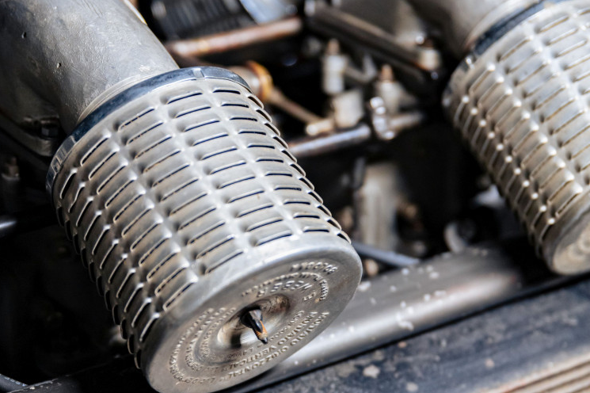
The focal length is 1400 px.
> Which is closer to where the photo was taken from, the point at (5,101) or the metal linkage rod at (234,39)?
the point at (5,101)
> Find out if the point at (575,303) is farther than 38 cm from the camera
yes
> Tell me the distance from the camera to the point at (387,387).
~63 cm
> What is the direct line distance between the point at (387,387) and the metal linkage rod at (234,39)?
~22 cm
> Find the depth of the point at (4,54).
~59 cm
